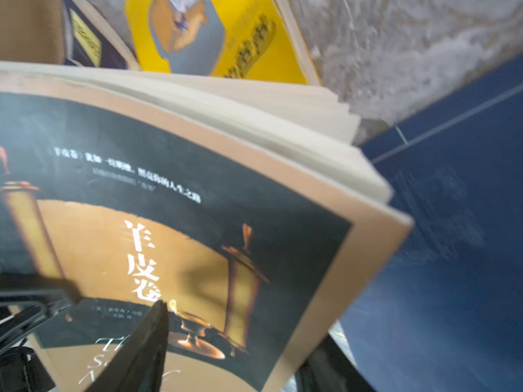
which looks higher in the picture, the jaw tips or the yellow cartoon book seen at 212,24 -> the yellow cartoon book seen at 212,24
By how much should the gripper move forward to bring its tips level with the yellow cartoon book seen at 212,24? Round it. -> 0.14 m
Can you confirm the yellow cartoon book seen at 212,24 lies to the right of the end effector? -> no
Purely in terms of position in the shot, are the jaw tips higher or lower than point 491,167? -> lower
